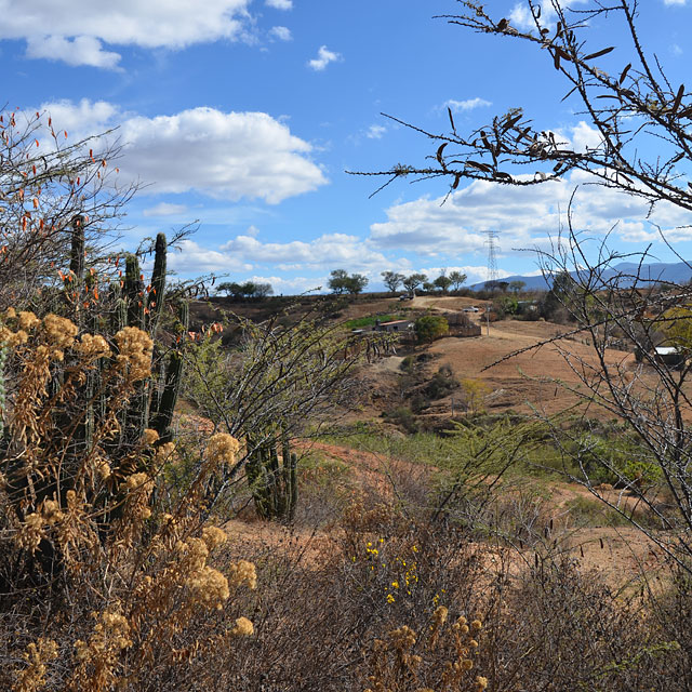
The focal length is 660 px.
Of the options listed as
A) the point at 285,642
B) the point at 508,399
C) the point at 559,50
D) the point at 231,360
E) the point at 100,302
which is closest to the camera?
the point at 559,50

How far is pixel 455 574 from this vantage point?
16.3ft

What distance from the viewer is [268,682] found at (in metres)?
3.31

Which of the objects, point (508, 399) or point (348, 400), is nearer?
point (348, 400)

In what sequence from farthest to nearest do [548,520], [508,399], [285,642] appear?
[508,399] → [548,520] → [285,642]

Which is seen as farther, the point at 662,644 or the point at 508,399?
the point at 508,399

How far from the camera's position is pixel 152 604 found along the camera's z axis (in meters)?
2.66

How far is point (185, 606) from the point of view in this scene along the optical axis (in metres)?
2.62

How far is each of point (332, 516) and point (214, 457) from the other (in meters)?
7.25

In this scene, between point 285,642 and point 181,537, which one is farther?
point 285,642

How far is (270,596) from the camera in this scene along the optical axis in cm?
431

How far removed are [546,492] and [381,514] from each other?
4111 mm

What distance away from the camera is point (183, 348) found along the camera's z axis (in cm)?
676

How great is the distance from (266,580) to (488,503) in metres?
3.69

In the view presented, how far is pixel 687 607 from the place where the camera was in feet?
13.2

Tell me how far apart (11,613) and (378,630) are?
2.20 meters

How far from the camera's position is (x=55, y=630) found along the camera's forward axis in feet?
11.8

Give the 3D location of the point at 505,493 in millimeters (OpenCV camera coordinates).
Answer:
(2146, 1986, 8945)

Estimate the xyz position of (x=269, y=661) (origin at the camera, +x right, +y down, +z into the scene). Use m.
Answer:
(-0.39, 1.62, 3.43)

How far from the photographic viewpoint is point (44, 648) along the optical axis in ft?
8.89

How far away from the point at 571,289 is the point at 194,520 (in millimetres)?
2047

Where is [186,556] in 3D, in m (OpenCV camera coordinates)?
(-0.64, 0.85, 2.68)

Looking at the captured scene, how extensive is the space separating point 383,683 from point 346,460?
12833 mm
